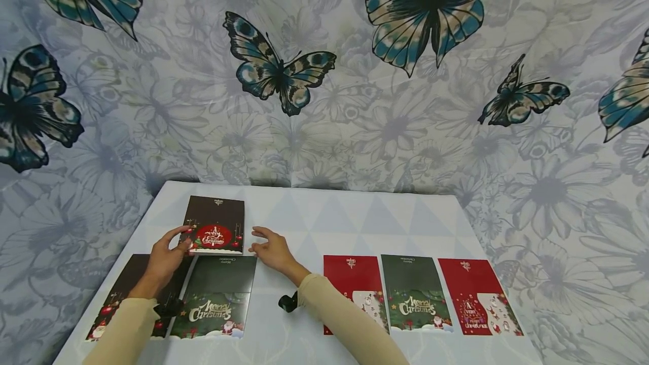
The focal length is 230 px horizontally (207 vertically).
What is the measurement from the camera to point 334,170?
76.5cm

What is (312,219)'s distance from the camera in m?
0.723

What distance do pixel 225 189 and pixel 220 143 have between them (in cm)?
20.2

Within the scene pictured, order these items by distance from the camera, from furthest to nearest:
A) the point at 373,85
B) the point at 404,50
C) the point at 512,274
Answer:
the point at 512,274 > the point at 373,85 > the point at 404,50

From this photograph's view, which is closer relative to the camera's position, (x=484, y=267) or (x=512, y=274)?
(x=512, y=274)

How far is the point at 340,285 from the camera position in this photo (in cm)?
60.1

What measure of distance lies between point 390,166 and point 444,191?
300 millimetres

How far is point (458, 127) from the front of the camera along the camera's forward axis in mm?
614

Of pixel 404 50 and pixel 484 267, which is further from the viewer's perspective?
pixel 484 267

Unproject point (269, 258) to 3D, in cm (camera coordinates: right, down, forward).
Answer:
(-12.1, 18.2, 50.5)

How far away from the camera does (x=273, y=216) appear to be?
714 mm

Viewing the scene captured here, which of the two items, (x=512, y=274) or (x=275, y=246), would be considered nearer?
(x=275, y=246)

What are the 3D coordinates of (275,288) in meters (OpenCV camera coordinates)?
(-0.122, 0.287, 0.576)

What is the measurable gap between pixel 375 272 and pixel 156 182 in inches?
28.84

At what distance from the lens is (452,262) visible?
0.665 metres

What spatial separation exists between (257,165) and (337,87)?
38.6 centimetres

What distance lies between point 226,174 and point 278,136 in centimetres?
21.7

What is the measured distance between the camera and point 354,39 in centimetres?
45.8

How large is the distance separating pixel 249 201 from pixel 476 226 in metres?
0.734

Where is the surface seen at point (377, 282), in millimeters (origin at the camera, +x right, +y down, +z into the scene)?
(134, 288, 610)

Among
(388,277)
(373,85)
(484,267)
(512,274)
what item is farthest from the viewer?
(388,277)

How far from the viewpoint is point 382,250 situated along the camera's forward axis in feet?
2.183

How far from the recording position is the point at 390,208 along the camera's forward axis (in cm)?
77.7
